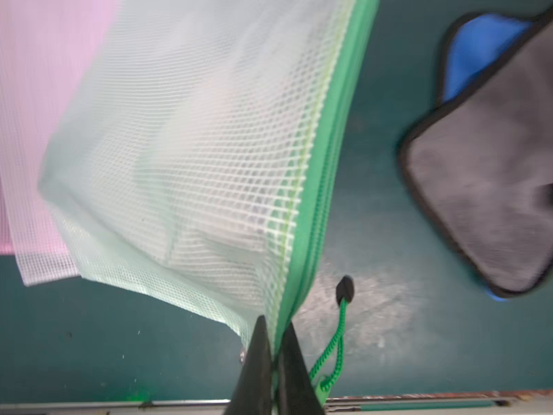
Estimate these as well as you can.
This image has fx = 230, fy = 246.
Prompt: Which is farther from the spot the photo was taken from, point column 108, row 350 or point column 138, row 20?
Response: Comparing how far point column 108, row 350 and point column 138, row 20 are from the camera, the farther is point column 108, row 350.

Prompt: What depth would a depth sensor at the camera report for point column 80, row 122 in cm?
Response: The camera sees point column 80, row 122 at a depth of 20.0 centimeters.

Prompt: Point column 317, row 314: less than 30 centimeters from camera? Yes or no?
Response: Yes

